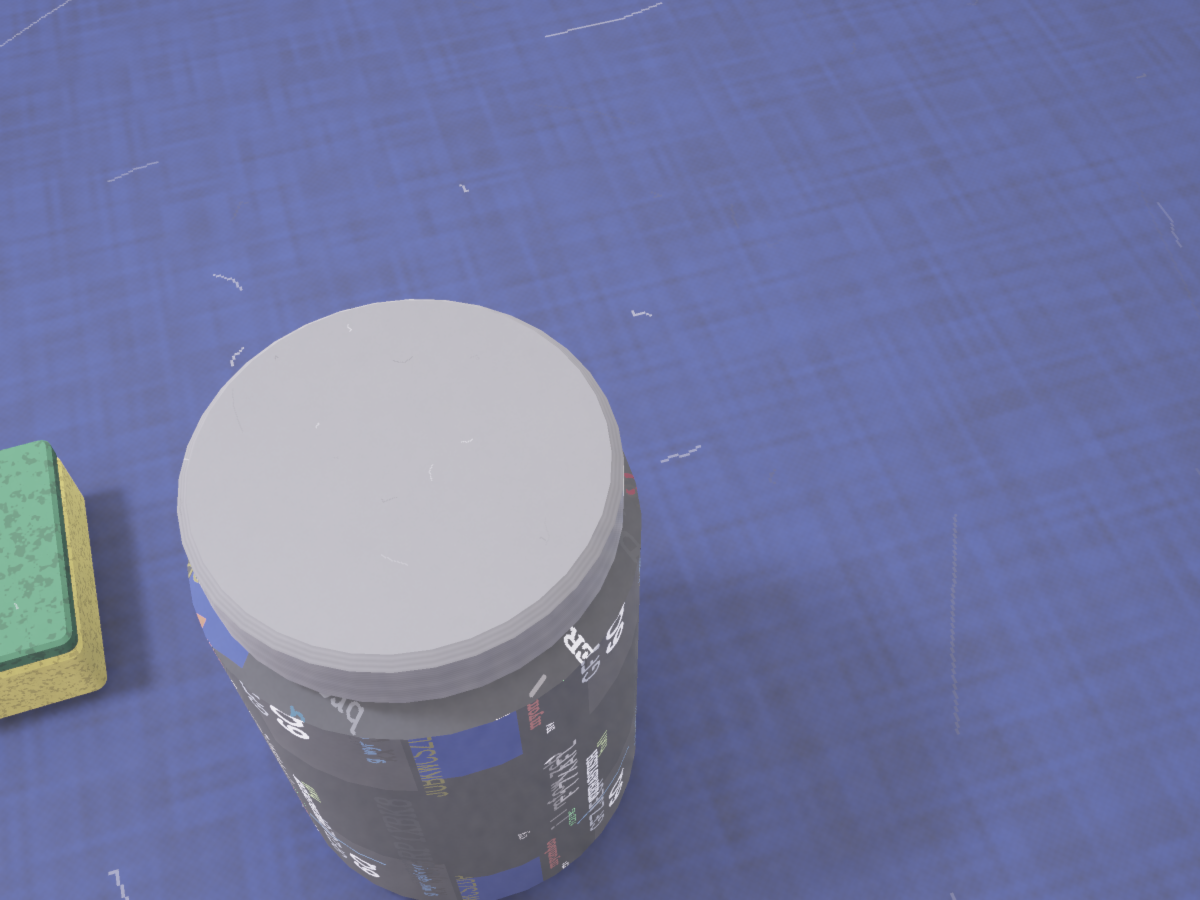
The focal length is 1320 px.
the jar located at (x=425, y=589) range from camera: 20 centimeters
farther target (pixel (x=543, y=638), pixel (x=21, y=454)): pixel (x=21, y=454)
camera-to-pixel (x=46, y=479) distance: 32 centimeters
